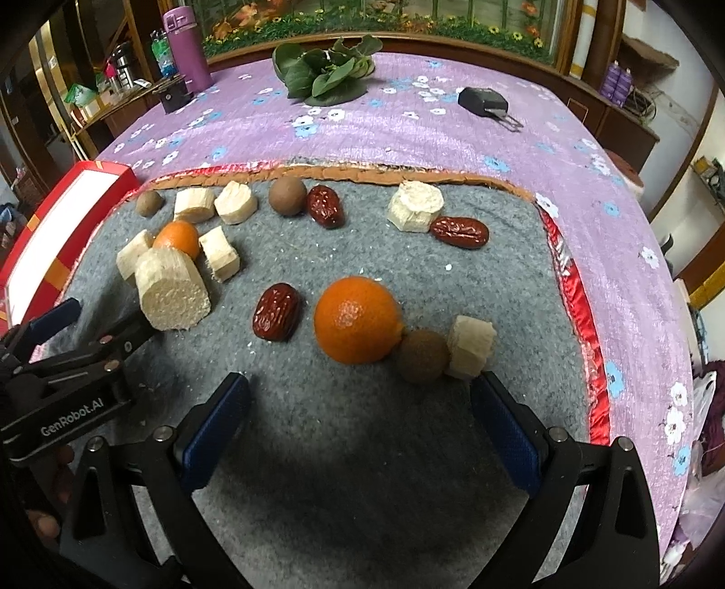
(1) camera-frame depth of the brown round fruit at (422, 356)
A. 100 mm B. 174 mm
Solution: A.
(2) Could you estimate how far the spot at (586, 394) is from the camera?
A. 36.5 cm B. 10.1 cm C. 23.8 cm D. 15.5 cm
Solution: B.
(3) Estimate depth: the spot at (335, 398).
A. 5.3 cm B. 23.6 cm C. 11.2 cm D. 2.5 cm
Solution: C.
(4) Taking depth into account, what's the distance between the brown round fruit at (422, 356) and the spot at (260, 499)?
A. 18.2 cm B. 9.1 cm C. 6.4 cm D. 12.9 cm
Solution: B.
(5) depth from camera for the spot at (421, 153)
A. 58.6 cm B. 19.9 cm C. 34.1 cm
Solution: B.
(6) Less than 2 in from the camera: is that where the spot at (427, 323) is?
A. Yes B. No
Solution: B.
